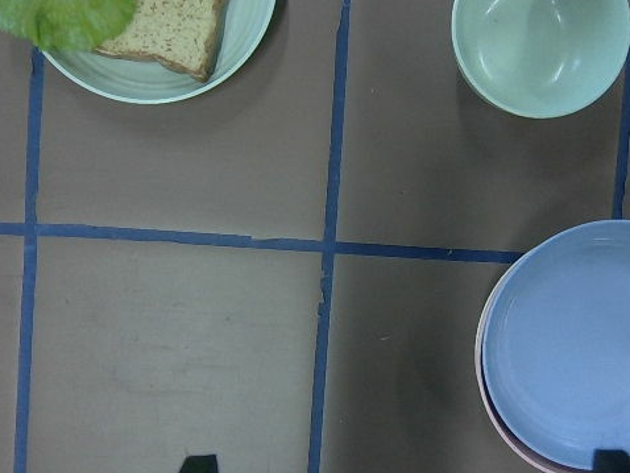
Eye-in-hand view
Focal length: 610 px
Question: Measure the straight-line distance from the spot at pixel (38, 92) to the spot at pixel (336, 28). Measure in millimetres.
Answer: 246

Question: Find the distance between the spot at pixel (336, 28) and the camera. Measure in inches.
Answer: 20

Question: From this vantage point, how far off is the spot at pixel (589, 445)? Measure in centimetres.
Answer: 49

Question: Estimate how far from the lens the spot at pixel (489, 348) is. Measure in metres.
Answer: 0.49

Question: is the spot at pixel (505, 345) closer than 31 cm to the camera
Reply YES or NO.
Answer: NO.

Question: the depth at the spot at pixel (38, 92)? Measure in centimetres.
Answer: 51

